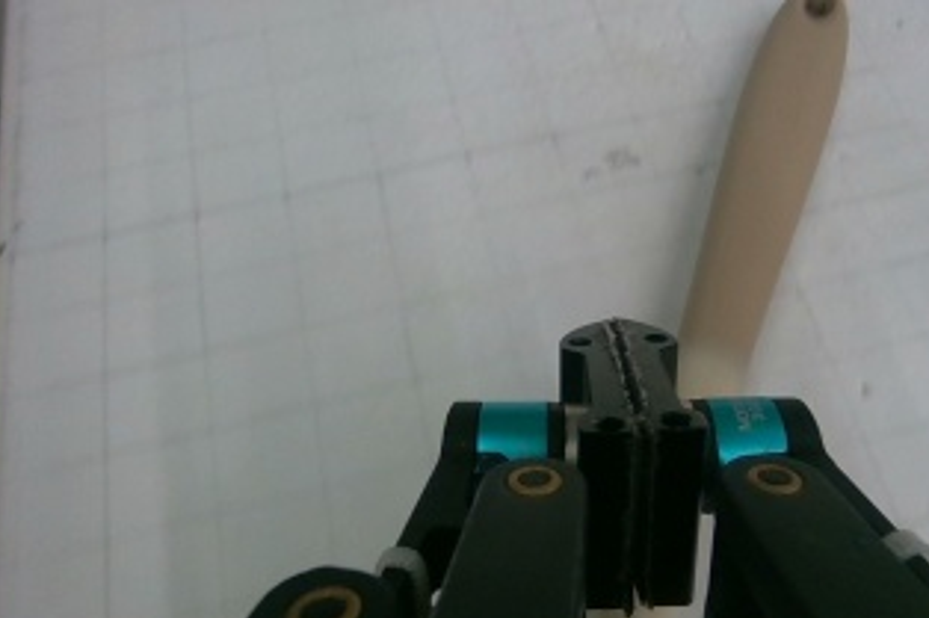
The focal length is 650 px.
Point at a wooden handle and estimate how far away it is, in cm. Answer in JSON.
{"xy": [788, 96], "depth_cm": 17.2}
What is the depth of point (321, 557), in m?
0.136
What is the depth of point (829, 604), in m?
0.050
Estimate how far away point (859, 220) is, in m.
0.163
